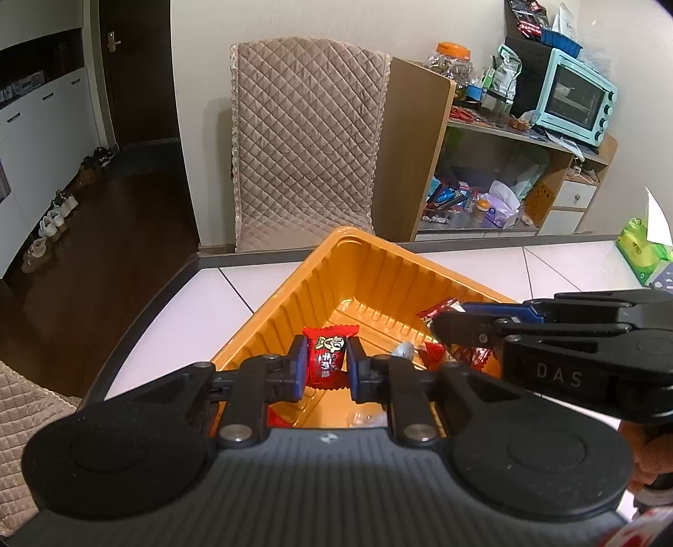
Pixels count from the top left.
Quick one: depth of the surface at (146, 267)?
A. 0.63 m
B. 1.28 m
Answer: B. 1.28 m
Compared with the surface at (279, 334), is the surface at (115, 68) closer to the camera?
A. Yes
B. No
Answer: B. No
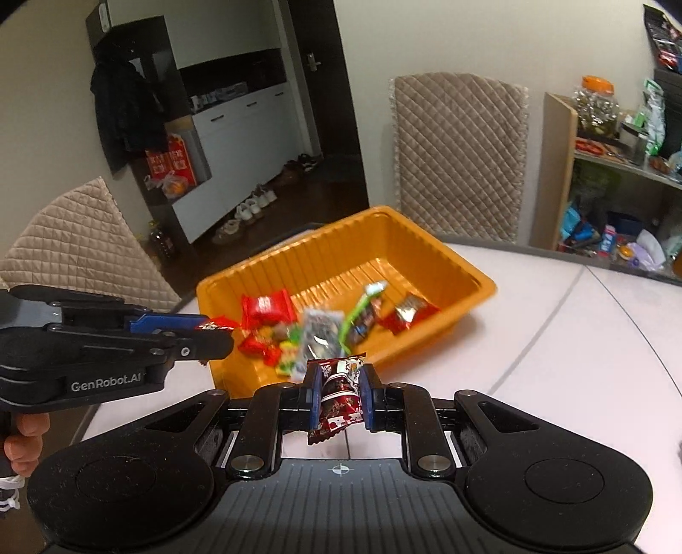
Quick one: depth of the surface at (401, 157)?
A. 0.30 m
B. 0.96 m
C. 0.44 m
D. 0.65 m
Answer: B. 0.96 m
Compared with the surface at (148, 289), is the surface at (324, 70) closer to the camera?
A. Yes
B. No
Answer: B. No
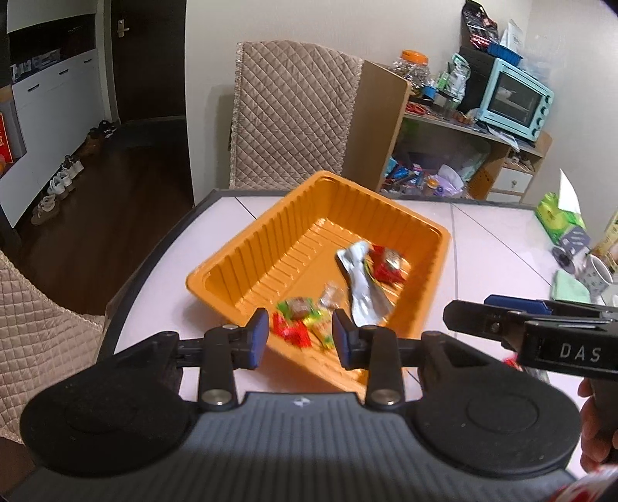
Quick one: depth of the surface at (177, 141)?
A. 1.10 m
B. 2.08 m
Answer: B. 2.08 m
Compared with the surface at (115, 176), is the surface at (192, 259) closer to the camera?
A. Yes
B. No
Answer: A. Yes
